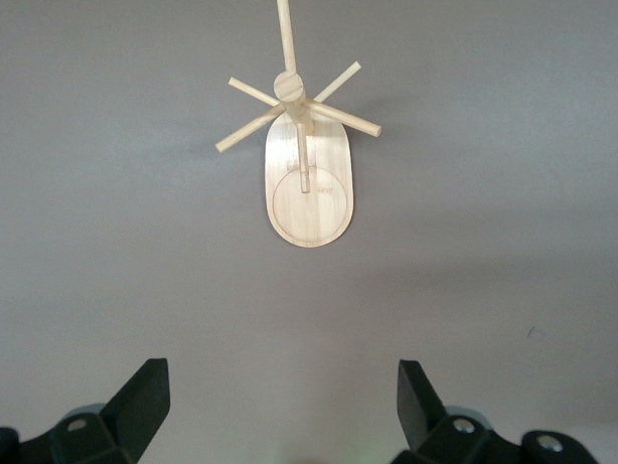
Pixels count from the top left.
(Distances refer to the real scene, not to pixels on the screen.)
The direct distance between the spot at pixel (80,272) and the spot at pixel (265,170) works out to 36.4 cm.
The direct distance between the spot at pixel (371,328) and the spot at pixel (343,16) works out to 49.4 cm.
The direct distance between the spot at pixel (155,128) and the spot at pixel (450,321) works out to 57.4 cm.
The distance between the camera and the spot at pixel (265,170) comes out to 61.6 cm.
